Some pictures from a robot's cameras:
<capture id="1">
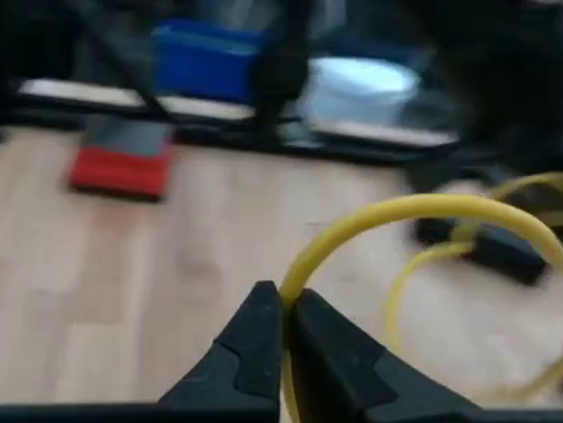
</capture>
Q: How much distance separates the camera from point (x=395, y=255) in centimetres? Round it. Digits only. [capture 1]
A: 54
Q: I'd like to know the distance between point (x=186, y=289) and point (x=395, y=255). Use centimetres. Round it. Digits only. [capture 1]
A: 25
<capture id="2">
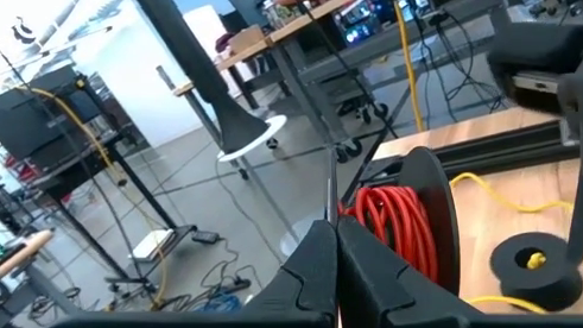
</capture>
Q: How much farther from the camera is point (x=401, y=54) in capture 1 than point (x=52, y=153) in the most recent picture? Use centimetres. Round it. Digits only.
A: 44
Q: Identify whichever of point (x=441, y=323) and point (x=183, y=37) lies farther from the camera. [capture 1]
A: point (x=183, y=37)
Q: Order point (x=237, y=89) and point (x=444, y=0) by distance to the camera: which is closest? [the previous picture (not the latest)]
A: point (x=444, y=0)
